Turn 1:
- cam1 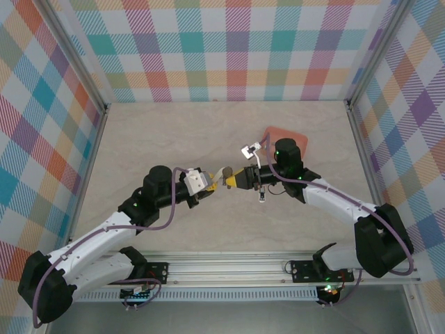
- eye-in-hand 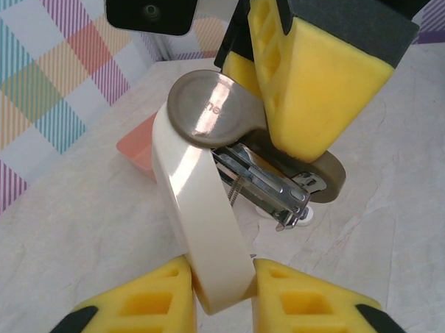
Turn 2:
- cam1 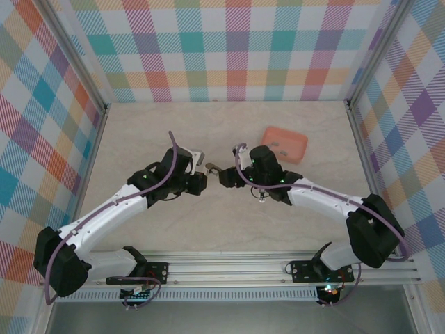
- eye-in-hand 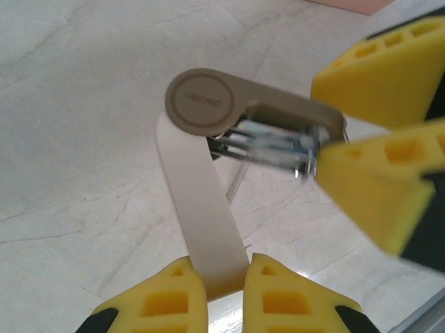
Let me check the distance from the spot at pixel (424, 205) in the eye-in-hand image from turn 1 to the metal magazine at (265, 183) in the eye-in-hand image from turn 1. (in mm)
307 millimetres

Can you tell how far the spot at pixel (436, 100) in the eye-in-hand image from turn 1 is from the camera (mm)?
422 millimetres

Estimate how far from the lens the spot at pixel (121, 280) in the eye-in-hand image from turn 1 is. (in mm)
353 millimetres

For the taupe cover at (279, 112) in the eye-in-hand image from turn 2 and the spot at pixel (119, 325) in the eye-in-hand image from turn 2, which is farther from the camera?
the taupe cover at (279, 112) in the eye-in-hand image from turn 2

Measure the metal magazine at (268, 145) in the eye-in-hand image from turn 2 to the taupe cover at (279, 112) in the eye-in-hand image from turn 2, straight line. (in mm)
12 millimetres

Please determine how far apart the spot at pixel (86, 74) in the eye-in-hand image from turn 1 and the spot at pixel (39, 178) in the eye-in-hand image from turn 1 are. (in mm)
257 millimetres

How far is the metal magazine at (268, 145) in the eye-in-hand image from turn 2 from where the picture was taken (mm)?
101 millimetres

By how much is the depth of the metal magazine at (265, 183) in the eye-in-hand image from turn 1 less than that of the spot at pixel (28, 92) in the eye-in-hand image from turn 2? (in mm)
141 millimetres

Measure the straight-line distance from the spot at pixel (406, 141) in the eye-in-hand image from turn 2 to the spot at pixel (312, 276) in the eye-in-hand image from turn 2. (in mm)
233 millimetres

